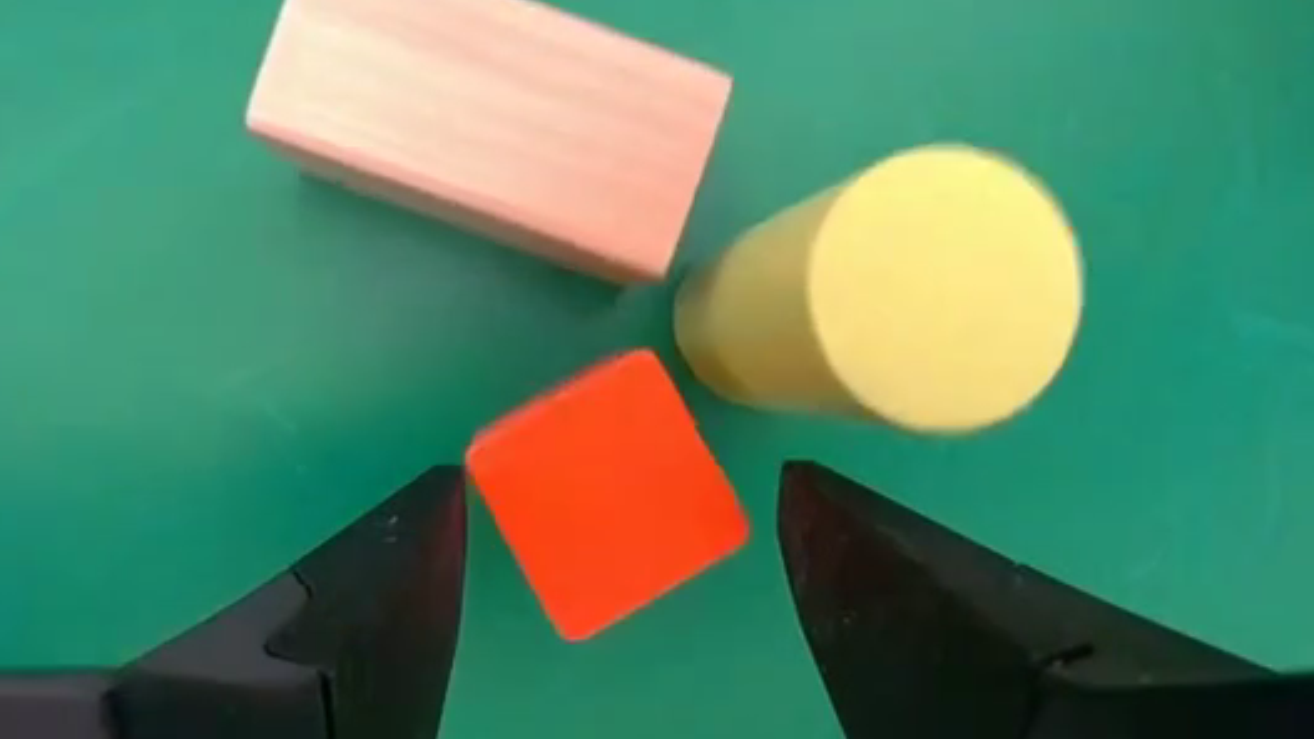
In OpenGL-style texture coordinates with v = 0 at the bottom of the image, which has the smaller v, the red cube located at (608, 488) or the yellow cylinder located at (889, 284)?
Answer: the red cube
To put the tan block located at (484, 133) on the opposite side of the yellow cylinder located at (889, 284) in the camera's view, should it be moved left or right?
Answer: right
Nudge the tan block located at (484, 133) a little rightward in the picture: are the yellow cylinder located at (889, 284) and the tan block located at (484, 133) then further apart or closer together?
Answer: closer together
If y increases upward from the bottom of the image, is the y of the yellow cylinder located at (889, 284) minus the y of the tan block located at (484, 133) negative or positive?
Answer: negative
